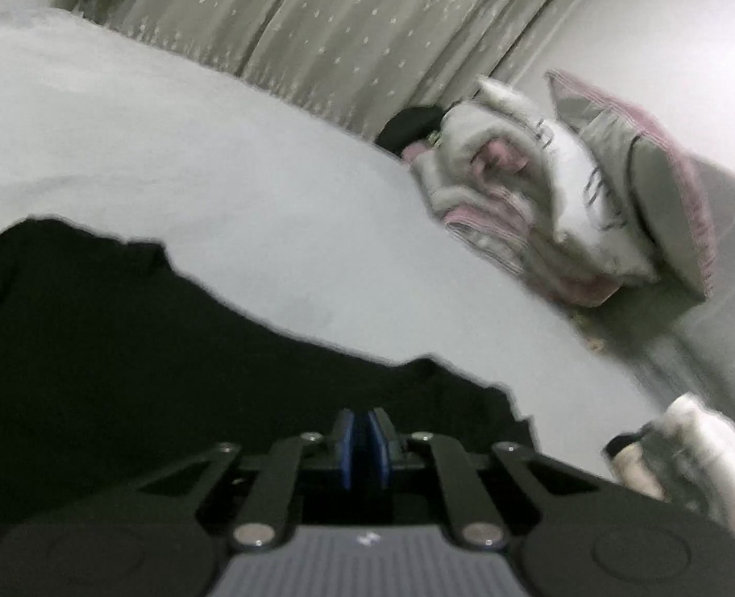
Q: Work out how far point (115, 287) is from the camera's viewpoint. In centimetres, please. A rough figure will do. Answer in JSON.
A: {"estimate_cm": 15}
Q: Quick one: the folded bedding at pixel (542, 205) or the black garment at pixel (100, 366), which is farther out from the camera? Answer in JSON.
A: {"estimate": "folded bedding"}
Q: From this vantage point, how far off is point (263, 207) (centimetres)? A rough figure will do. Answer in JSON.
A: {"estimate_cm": 32}
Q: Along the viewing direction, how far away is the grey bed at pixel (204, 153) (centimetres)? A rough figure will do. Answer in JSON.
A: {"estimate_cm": 35}
